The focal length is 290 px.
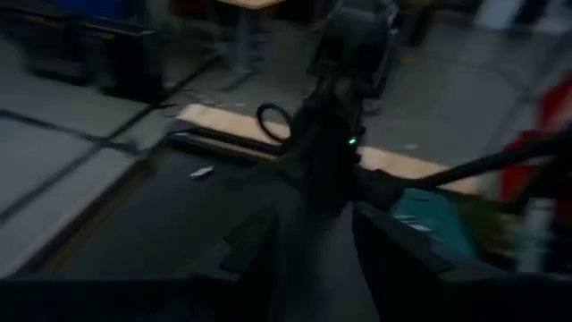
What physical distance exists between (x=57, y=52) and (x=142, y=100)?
2.359 ft

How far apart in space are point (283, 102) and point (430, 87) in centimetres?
170.9

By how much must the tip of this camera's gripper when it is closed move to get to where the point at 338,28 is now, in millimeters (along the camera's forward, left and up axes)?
(190, -42, 160)

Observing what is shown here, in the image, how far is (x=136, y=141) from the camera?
6.379 ft

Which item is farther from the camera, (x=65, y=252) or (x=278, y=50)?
(x=278, y=50)

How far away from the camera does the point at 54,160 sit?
5.633 feet

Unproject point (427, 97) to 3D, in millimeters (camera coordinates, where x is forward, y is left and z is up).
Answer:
(2929, -1421, 668)

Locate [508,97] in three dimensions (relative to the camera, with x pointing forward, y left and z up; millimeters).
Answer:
(3194, -2455, 742)

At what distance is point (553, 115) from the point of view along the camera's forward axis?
4.136 feet

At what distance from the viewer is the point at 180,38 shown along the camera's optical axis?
3353 mm

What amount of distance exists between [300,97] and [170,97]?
3.732 ft

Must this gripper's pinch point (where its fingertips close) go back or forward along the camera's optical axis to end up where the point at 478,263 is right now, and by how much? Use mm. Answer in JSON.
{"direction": "back", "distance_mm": 48}

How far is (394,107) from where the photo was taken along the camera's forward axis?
266.3cm

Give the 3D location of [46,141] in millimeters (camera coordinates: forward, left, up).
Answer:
(1830, 1539, 140)

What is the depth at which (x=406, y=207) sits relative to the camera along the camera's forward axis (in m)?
0.555

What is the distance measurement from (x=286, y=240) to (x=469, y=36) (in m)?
5.458

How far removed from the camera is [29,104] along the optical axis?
2095 millimetres

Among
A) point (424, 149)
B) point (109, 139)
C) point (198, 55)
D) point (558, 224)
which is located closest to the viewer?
point (558, 224)

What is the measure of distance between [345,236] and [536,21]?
569.9cm

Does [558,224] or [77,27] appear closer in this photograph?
[558,224]

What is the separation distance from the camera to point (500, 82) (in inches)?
136.74

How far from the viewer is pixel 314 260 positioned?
0.477 meters

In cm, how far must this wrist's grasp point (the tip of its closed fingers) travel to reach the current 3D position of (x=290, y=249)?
39.9

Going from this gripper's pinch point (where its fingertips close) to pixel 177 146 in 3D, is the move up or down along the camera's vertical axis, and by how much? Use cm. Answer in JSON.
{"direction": "up", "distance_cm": 5.8}

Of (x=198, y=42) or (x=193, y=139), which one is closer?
(x=193, y=139)

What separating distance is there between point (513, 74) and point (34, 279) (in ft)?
15.945

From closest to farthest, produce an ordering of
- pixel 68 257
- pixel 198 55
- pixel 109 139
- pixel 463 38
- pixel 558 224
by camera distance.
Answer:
pixel 68 257, pixel 558 224, pixel 109 139, pixel 198 55, pixel 463 38
